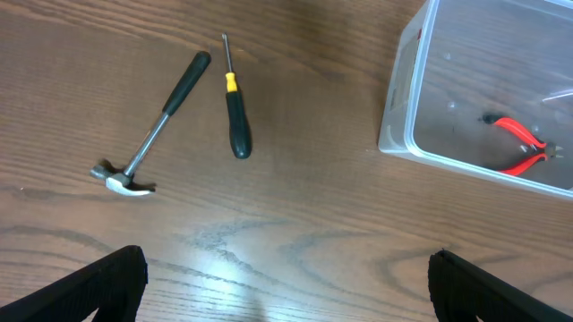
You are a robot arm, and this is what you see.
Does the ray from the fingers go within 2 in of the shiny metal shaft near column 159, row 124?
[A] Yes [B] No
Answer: [B] No
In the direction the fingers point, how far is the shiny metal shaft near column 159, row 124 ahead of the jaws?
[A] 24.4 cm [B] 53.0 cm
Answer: [A] 24.4 cm
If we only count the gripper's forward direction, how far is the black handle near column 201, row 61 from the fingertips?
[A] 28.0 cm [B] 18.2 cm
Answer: [A] 28.0 cm
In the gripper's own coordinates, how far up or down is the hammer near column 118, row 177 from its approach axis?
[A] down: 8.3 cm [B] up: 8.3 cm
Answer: [A] down: 8.3 cm
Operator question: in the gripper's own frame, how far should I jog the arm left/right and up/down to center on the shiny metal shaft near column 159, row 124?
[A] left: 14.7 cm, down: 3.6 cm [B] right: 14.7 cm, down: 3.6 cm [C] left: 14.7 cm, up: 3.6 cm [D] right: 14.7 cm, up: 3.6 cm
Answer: [A] left: 14.7 cm, down: 3.6 cm
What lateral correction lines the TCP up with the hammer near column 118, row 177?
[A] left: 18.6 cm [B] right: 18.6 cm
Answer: [A] left: 18.6 cm
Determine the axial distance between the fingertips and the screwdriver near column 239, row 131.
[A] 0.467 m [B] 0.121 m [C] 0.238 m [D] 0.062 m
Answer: [C] 0.238 m
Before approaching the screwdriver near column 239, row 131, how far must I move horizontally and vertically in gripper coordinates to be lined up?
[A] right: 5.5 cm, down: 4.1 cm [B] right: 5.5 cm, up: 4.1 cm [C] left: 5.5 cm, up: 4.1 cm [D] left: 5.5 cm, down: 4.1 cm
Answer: [D] left: 5.5 cm, down: 4.1 cm
